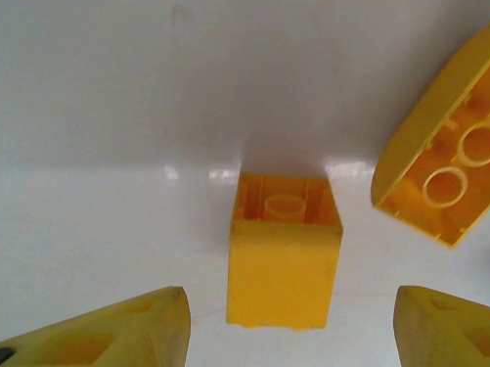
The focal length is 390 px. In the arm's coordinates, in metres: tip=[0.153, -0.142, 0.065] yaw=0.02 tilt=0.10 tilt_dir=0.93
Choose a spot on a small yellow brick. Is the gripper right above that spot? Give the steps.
Small yellow brick: at (285, 262)
Where the gripper would land: (287, 261)
Gap right in the picture ≈ -0.001 m
Gap up in the picture ≈ -0.001 m
Picture right, in the arm's axes = (cos(yaw), sin(yaw)) = (cos(0.02), sin(0.02)) = (1.000, 0.020)
Picture up, in the arm's axes = (-sin(yaw), cos(yaw)) = (-0.020, 1.000)
Move = gap right × picture right + gap up × picture up = -0.001 × (1.000, 0.020) + (-0.001) × (-0.020, 1.000) = (-0.001, -0.001) m
Goal = tip + move = (0.153, -0.142) + (-0.001, -0.001) = (0.152, -0.143) m
Distance to move = √((-0.001)² + (-0.001)²) = 0.001 m
Lined up (within 0.02 m)? 0.001 < 0.02, so yes
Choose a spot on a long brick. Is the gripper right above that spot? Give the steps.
Long brick: at (480, 164)
Where the gripper would land: (287, 261)
Gap right in the picture ≈ 0.057 m
Gap up in the picture ≈ 0.025 m
Picture right, in the arm's axes = (cos(yaw), sin(yaw)) = (cos(0.02), sin(0.02)) = (1.000, 0.020)
Picture up, in the arm's axes = (-sin(yaw), cos(yaw)) = (-0.020, 1.000)
Move = gap right × picture right + gap up × picture up = 0.057 × (1.000, 0.020) + 0.025 × (-0.020, 1.000) = (0.057, 0.026) m
Goal = tip + move = (0.153, -0.142) + (0.057, 0.026) = (0.210, -0.116) m
Distance to move = √(0.057² + 0.026²) = 0.063 m
Lined up (within 0.02 m)? 0.063 ≥ 0.02, so no
